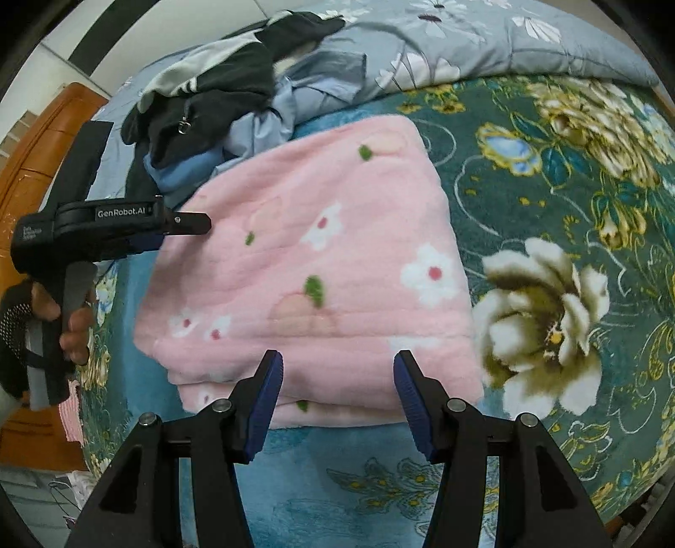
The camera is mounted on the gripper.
Operator: I want to know how far pixel (537, 211) is from pixel (301, 388). [m]
Robot: about 0.242 meters
Operator: I want to know how far pixel (559, 303) is from pixel (243, 386). [m]
Robot: about 0.230 meters
Operator: I want to know how far pixel (352, 382) is from pixel (517, 377). [m]
Robot: about 0.137 meters
Operator: Is it the case that pixel (517, 377) lies farther from the camera than pixel (243, 386)? Answer yes or no.
Robot: yes
Operator: Seen from the camera, which is farther off, pixel (224, 231) or pixel (301, 388)?
Robot: pixel (224, 231)
